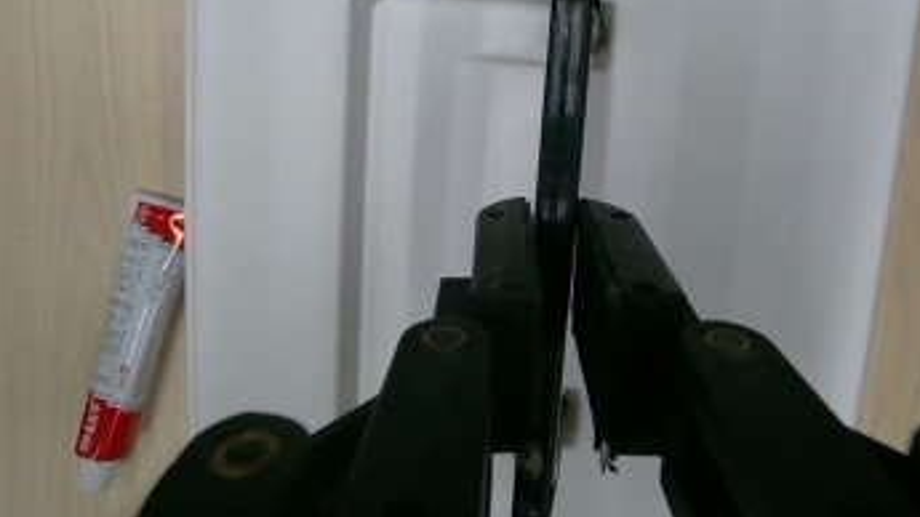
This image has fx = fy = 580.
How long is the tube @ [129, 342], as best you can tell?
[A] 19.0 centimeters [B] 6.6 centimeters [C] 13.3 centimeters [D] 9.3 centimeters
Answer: C
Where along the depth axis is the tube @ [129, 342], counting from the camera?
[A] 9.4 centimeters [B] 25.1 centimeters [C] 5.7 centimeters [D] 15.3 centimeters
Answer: B
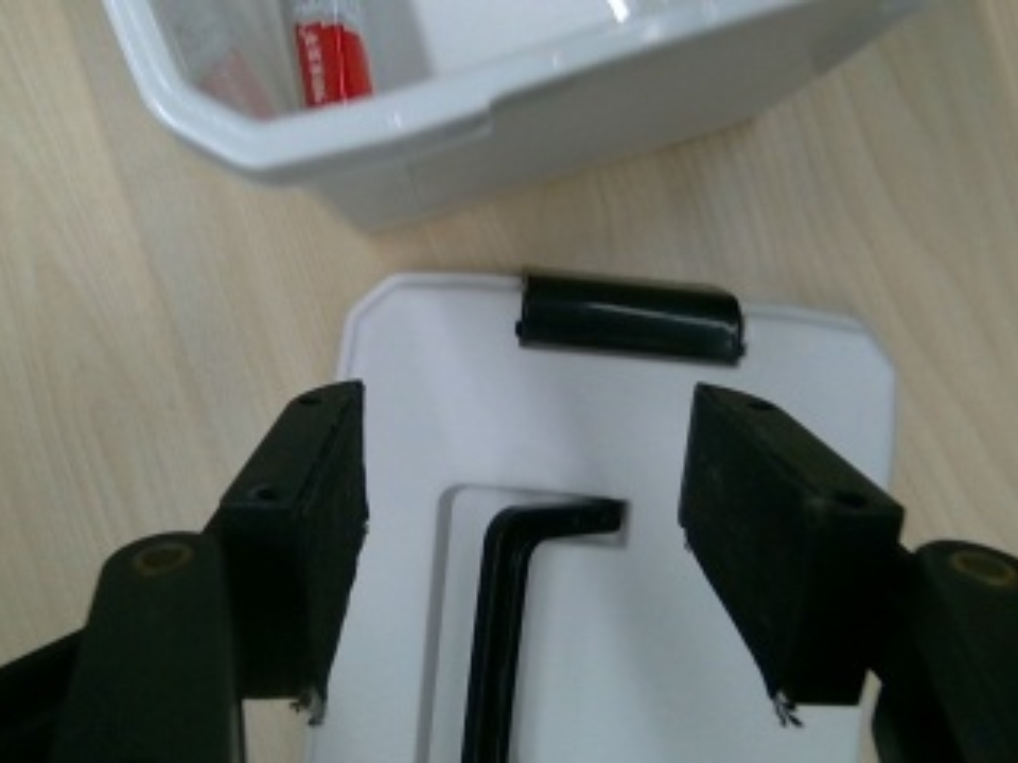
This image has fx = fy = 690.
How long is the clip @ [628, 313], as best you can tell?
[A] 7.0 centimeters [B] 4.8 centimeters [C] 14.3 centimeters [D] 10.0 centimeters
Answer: A
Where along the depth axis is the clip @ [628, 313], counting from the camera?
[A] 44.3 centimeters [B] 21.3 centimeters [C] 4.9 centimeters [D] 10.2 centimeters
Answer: B
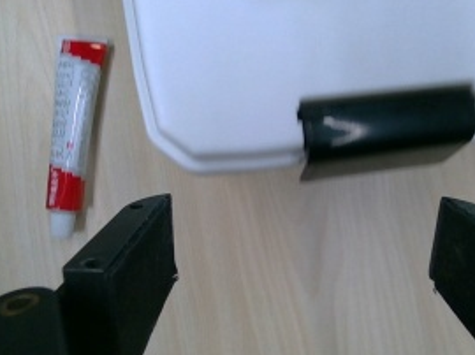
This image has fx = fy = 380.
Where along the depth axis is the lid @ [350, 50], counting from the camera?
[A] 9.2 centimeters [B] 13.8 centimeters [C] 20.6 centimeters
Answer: B
